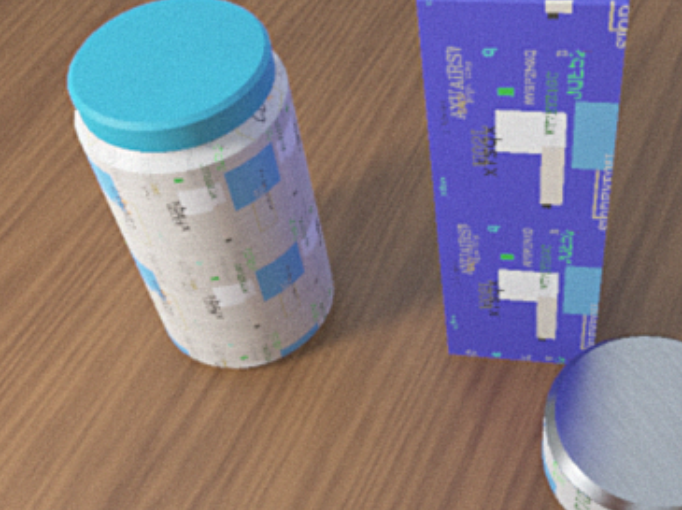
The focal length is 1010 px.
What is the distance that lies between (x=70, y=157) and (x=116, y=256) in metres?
0.09

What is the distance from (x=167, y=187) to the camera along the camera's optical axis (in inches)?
14.87

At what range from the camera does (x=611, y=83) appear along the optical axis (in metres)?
0.33

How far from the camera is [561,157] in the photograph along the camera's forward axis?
0.35 m

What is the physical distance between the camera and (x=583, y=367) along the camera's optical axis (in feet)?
1.34

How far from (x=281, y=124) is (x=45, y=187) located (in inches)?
9.12

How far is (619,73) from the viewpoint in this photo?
1.054ft

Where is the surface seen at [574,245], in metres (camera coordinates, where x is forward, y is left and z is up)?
(0.388, -0.091, 0.004)

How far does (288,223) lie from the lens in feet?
1.37

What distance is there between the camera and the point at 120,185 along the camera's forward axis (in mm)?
386

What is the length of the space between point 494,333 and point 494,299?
0.02 m

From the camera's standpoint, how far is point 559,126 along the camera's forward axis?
34.3 cm

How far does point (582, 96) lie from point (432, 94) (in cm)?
5.0

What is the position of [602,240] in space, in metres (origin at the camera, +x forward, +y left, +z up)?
(0.383, -0.100, 0.006)
